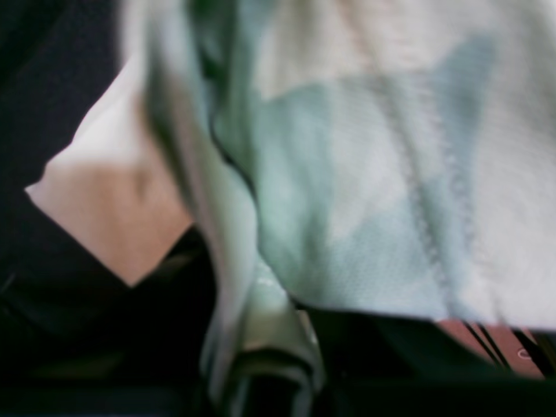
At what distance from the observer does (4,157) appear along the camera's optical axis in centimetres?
16.9

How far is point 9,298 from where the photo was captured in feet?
0.729

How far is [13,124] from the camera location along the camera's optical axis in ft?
0.519

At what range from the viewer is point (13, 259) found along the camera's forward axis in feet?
0.668

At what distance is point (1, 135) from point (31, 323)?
15.1 centimetres

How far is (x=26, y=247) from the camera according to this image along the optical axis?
19.7 cm

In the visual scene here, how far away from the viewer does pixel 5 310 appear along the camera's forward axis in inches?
9.02

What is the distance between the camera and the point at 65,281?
0.671ft

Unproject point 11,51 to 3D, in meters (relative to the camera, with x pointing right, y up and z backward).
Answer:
(-0.123, 0.073, -0.141)

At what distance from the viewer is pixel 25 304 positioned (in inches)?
8.79

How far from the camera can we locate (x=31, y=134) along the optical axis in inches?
6.27

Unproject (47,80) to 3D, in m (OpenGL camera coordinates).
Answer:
(-0.109, 0.060, -0.144)

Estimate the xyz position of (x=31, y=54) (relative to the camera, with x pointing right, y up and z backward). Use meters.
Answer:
(-0.113, 0.071, -0.140)
